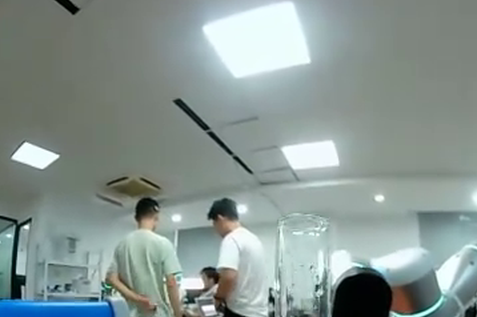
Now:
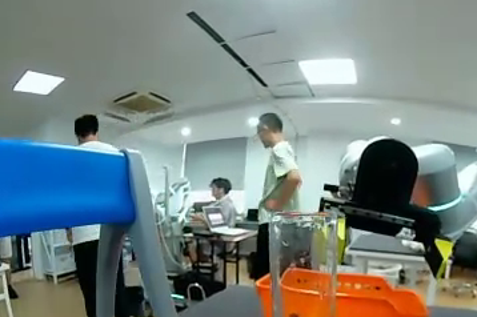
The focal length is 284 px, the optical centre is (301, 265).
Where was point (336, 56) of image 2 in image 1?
[317, 139]
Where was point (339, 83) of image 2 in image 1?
[321, 166]
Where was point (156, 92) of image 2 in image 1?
[146, 178]
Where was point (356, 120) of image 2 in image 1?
[340, 201]
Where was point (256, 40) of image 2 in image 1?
[240, 127]
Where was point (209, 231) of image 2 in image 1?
out of view
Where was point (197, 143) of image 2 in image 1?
[188, 229]
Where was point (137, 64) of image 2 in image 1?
[128, 149]
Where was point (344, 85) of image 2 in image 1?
[327, 168]
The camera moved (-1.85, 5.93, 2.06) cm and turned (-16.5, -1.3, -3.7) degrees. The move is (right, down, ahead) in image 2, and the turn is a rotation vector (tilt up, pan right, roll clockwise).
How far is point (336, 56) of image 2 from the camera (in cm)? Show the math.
Same point in image 1: (317, 139)
Lens distortion: too large to triangulate
Estimated depth ≈ 232.9 cm
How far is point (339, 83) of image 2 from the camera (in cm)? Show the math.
Same point in image 1: (321, 166)
Lens distortion: too large to triangulate
Estimated depth ≈ 299.2 cm
